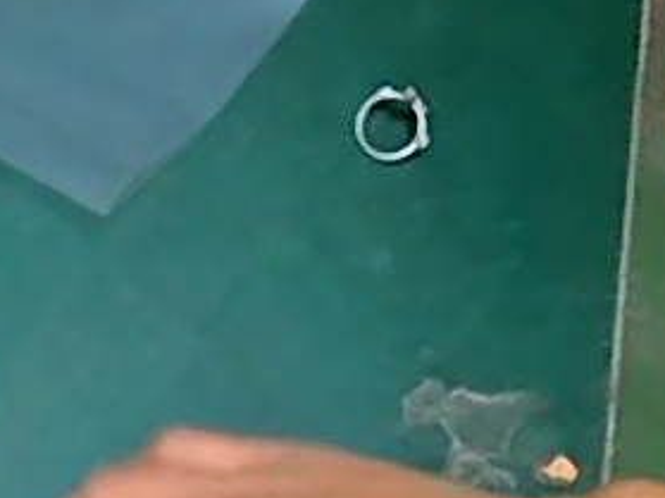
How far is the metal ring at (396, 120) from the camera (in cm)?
39.9
